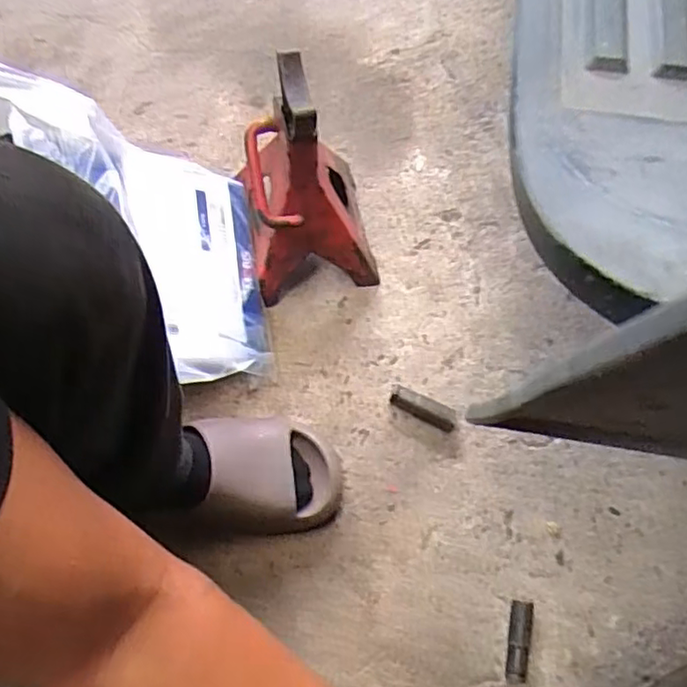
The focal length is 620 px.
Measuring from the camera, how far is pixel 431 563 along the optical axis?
672mm

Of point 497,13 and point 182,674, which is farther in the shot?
point 497,13

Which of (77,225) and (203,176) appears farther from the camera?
(203,176)

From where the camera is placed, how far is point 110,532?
293 millimetres

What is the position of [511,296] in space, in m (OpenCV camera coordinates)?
(0.214, -0.060, 0.791)

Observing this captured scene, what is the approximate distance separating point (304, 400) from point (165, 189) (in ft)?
0.947

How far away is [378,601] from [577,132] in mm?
518

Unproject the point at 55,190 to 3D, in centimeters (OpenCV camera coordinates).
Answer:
(-12.6, -6.7, 27.0)

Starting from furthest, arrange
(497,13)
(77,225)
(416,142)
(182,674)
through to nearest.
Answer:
(497,13)
(416,142)
(182,674)
(77,225)

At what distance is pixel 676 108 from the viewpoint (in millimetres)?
329

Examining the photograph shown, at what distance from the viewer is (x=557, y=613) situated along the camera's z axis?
65.5cm

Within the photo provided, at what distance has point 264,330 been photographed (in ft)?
2.407

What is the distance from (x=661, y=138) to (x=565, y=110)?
0.169 feet

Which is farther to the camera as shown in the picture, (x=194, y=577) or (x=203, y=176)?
(x=203, y=176)

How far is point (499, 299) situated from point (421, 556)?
0.331 meters

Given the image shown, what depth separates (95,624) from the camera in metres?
0.279

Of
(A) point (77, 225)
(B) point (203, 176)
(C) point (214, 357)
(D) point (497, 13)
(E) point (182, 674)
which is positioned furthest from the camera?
(D) point (497, 13)

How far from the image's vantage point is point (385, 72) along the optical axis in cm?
91.2

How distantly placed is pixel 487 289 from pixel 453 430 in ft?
0.638

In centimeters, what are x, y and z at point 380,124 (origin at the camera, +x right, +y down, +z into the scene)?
(5.3, -31.2, 88.4)

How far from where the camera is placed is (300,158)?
0.612 m

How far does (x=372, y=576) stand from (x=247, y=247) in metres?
0.400

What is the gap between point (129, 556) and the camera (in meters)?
0.298
